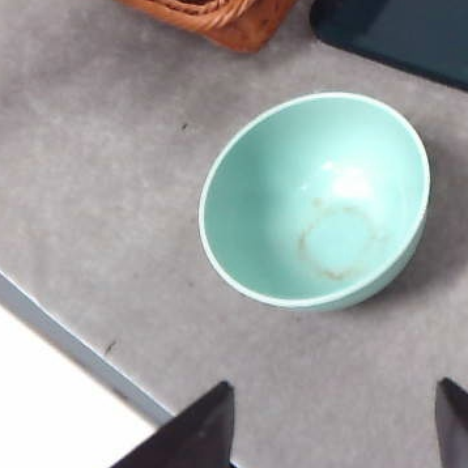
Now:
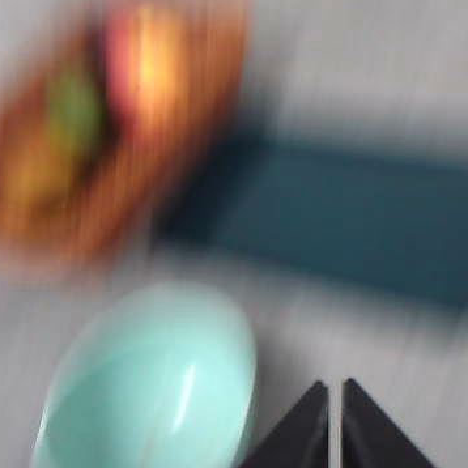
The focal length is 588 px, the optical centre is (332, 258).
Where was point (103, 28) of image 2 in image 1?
out of view
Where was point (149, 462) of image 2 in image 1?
[303, 253]
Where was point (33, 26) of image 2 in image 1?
out of view
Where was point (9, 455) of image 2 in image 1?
[168, 226]
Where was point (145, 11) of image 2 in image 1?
out of view
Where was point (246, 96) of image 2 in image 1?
out of view
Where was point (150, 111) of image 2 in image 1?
out of view
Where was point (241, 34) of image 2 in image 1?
out of view
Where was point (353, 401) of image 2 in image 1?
on the gripper
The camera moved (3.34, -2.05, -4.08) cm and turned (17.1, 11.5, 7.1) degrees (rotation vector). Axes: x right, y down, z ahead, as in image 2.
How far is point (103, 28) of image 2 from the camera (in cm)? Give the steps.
Match in image 1: out of view, so can't triangulate
Depth by eye ≈ 54.1 cm
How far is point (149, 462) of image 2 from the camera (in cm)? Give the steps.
Match in image 1: (303, 253)
Lens distortion: small
With the camera's turn undone = (303, 253) rotated by (-17.1, -11.5, -7.1) degrees = (188, 448)
Disparity in x = 188 - 149 = 39 px
Pixels from centre = 188 - 332 = -144 px
Depth = (focal length * move right - pixels from centre * move ahead) / disparity = (588 * 3.34 - (-144) * (-4.08)) / 39 = (1963.92 - 587.52) / 39 = 1376.4 / 39 = 35.3 cm
